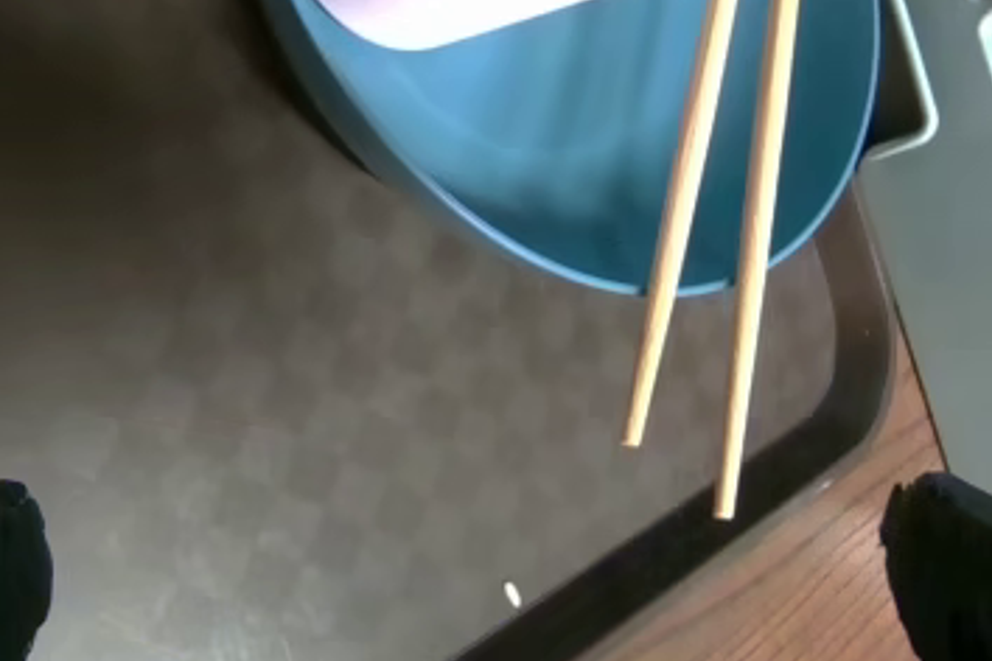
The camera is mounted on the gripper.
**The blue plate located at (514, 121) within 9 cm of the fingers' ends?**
No.

